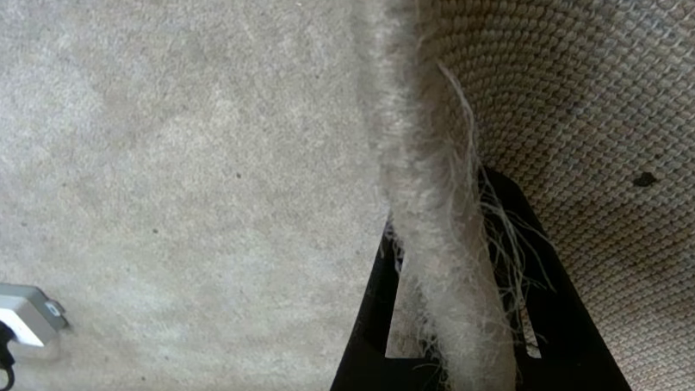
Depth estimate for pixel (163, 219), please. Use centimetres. Roughly 43.2 centimetres.
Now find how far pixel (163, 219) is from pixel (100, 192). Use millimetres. Roughly 51 millimetres.
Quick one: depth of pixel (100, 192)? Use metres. Roughly 0.437 metres.
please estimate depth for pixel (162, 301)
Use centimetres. Roughly 51.3 centimetres.
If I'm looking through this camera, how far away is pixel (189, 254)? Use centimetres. Roughly 45.1 centimetres.
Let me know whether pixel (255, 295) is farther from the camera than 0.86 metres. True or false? False.
